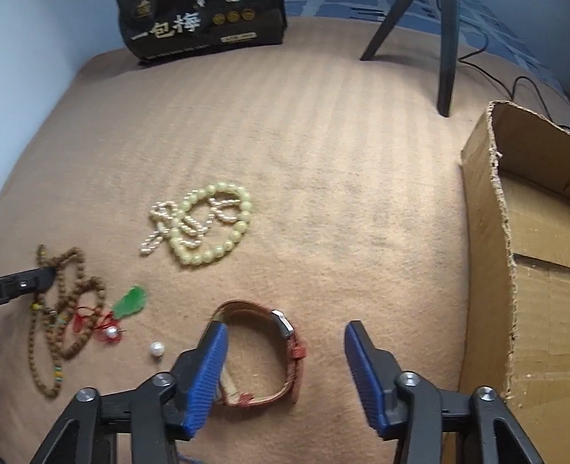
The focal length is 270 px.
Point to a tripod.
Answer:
(447, 27)

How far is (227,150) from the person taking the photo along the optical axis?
21.5 cm

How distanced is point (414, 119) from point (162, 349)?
268 mm

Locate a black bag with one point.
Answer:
(203,9)

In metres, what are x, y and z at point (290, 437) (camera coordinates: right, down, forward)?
(0.003, 0.111, 0.118)

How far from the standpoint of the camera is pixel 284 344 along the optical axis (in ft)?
0.467

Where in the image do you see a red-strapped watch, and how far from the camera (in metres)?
(269, 351), 0.141 metres

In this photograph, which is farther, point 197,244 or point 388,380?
point 197,244

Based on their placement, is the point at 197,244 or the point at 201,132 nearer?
the point at 197,244

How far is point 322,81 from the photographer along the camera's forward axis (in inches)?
9.83

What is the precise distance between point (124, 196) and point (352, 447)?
9.99 inches

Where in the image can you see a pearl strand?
(203, 223)

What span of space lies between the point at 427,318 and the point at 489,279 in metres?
0.045

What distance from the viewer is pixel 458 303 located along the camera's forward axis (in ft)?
0.451

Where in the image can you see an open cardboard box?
(557, 271)

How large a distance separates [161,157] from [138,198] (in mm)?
44

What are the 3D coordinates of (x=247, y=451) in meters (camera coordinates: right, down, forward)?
(-0.022, 0.122, 0.116)

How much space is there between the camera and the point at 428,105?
0.222 m

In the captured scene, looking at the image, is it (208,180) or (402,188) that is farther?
(208,180)

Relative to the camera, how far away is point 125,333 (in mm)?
155

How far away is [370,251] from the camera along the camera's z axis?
16.1 cm

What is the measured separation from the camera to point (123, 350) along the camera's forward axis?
0.150 meters
